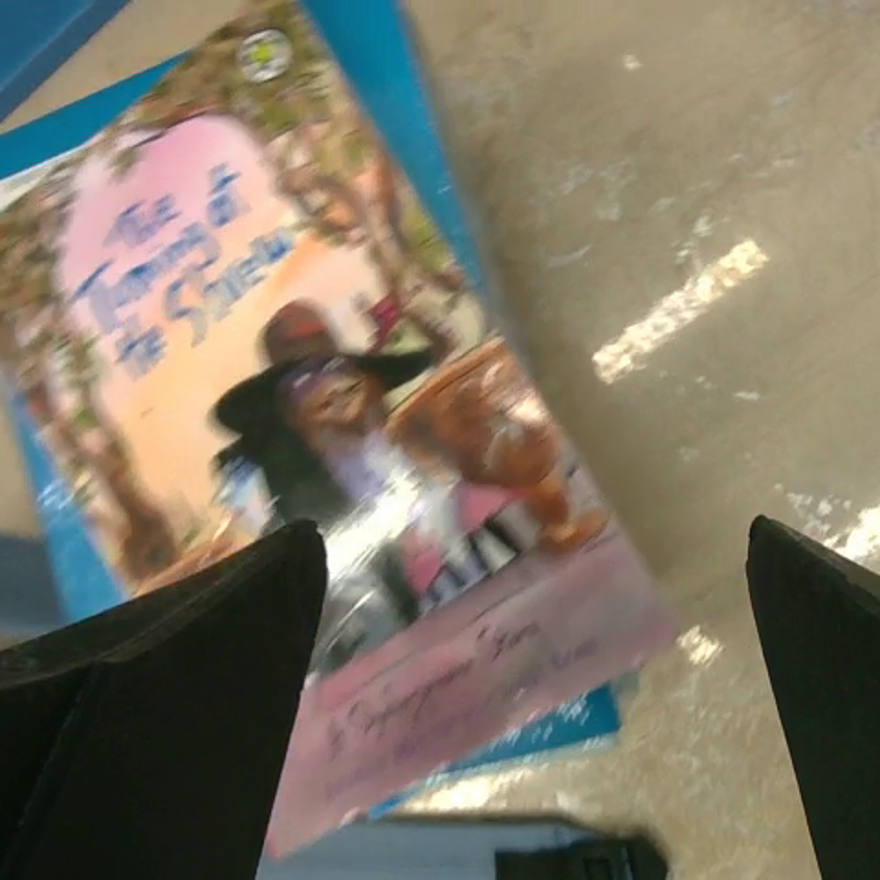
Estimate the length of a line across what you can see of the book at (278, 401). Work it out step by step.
True size ~ 19.6 cm
Opposite edges: (123, 112), (466, 752)
Size in the image = sqrt((466 - 123)**2 + (752 - 112)**2) = 726 px
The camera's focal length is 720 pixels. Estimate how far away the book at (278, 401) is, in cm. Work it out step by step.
Depth = focal length * true size / size in the image = 720 * 19.6 / 726 = 19.4 cm
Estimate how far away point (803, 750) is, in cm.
11.8
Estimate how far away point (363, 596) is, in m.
0.187
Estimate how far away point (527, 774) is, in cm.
30.7
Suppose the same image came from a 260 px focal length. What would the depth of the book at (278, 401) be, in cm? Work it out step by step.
Depth = focal length * true size / size in the image = 260 * 19.6 / 726 = 7.0 cm
